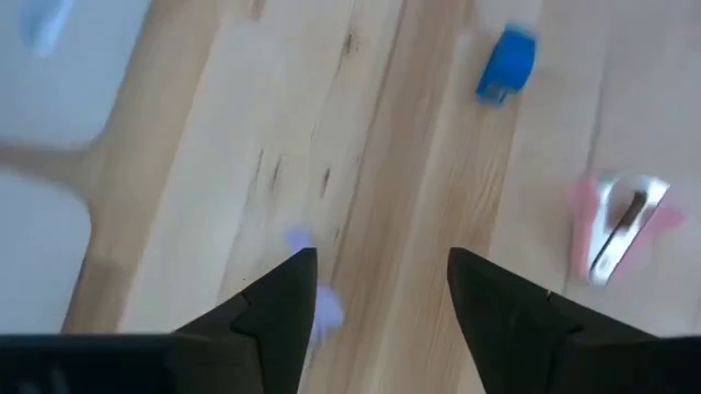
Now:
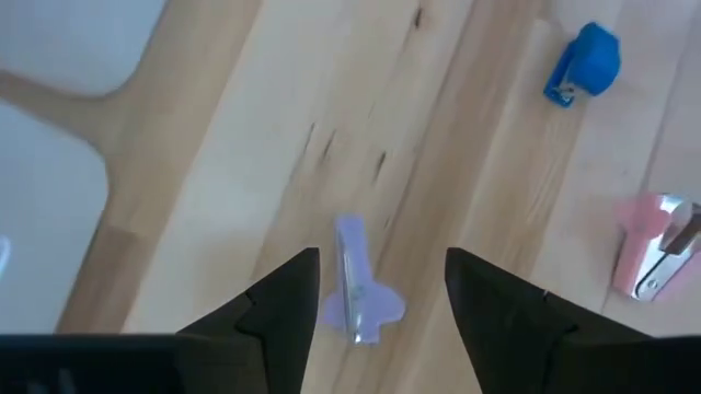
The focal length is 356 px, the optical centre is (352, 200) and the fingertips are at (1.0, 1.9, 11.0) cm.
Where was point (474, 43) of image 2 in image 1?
[404, 57]
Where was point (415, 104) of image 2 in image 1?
[353, 120]
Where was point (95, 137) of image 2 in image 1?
[78, 186]
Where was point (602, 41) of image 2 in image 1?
[517, 39]
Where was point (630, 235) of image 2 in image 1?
[578, 220]
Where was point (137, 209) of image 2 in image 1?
[116, 245]
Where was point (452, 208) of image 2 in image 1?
[399, 212]
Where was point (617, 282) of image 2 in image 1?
[573, 267]
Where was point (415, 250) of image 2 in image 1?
[367, 255]
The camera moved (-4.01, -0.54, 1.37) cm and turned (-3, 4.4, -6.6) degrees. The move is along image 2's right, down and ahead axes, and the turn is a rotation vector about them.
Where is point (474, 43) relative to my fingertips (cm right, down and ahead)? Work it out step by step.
Same point in image 1: (404, 57)
Lens distortion: small
Corrected for the turn = (404, 57) rotated by (3, -4.4, 6.6) degrees = (395, 42)
Parallax in x = 395 - 474 = -79 px
Pixels from centre = 395 - 352 = 43 px
Depth = (focal length * move right - pixels from centre * move ahead) / parallax = (356 * (-4.01) - 43 * 1.37) / (-79) = (-1427.56 - 58.91) / (-79) = -1486.47 / (-79) = 18.8 cm
Right of the camera = (x - centre x) * depth / focal length = (474 - 352) * 18.8 / 356 = 6.4 cm
Down from the camera = (y - centre y) * depth / focal length = (43 - 200) * 18.8 / 356 = -8.3 cm
Offset = (right, down, depth) - fingertips = (6.4, -8.3, 18.8) - (1.0, 1.9, 11.0) = (5.4, -10.2, 7.8) cm
Is that point where the fingertips would close? no
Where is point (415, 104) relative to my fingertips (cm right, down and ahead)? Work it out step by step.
Same point in image 1: (353, 120)
Lens distortion: small
Corrected for the turn = (353, 120) rotated by (3, -4.4, 6.6) degrees = (336, 99)
Parallax in x = 336 - 415 = -79 px
Pixels from centre = 336 - 352 = -16 px
Depth = (focal length * move right - pixels from centre * move ahead) / parallax = (356 * (-4.01) - (-16) * 1.37) / (-79) = (-1427.56 - (-21.92)) / (-79) = -1405.64 / (-79) = 17.8 cm
Right of the camera = (x - centre x) * depth / focal length = (415 - 352) * 17.8 / 356 = 3.2 cm
Down from the camera = (y - centre y) * depth / focal length = (104 - 200) * 17.8 / 356 = -4.8 cm
Offset = (right, down, depth) - fingertips = (3.2, -4.8, 17.8) - (1.0, 1.9, 11.0) = (2.2, -6.7, 6.8) cm
Is that point where the fingertips would close? no
